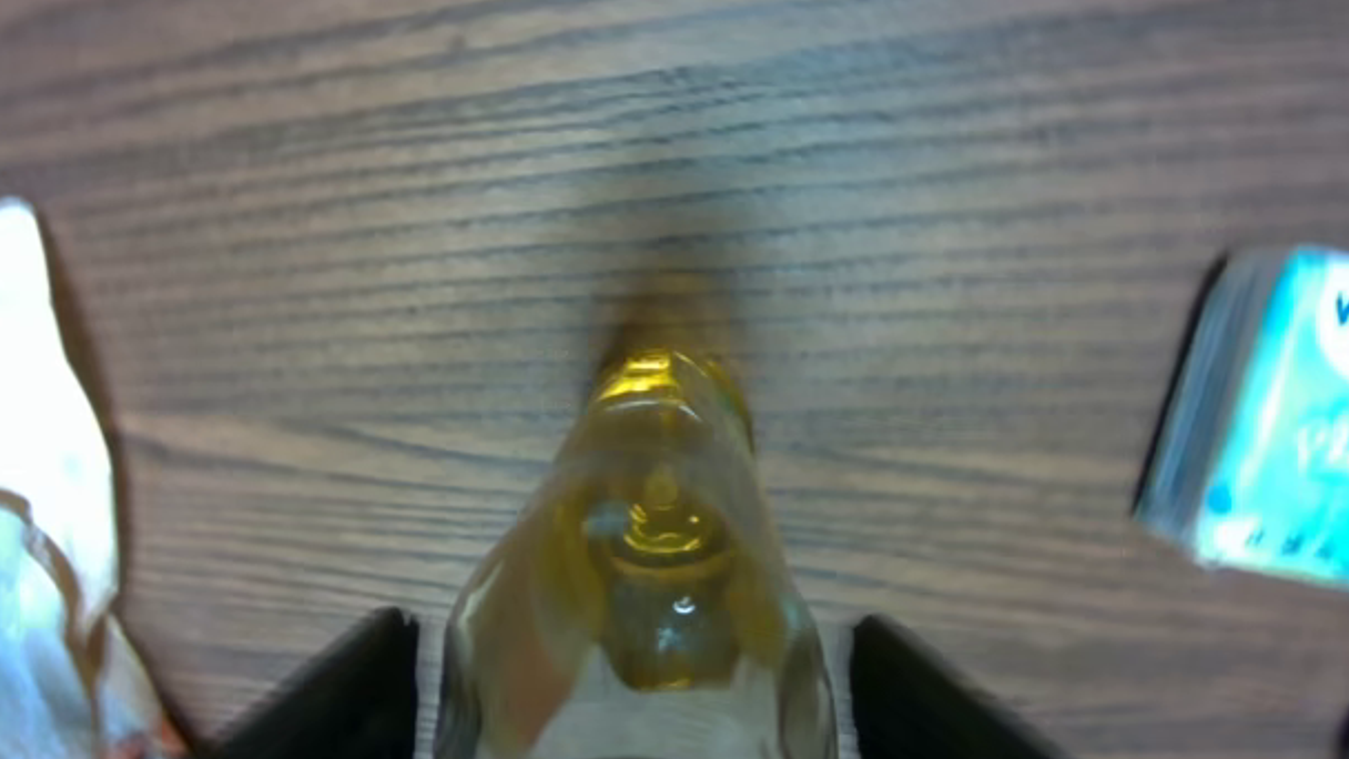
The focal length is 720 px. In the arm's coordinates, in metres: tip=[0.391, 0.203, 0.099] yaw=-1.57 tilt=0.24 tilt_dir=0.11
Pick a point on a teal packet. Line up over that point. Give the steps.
Teal packet: pixel (1252, 496)
Spot straight below the gripper: (663, 439)
Error right in the image: about 0.138 m
Error up in the image: about -0.003 m
Image right, in the arm's axes = (cos(yaw), sin(yaw)) = (cos(-1.57), sin(-1.57)) = (0.001, -1.000)
Image up, in the arm's axes = (-sin(yaw), cos(yaw)) = (1.000, 0.001)
Move = error right * image right + error up * image up = 0.138 * (0.001, -1.000) + (-0.003) * (1.000, 0.001) = (-0.003, -0.138) m
Goal = tip + move = (0.391, 0.203) + (-0.003, -0.138) = (0.388, 0.065) m
Distance to move = sqrt((-0.003)^2 + (-0.138)^2) = 0.138 m
Lined up before the move (within 0.02 m)? 0.138 >= 0.02, so no
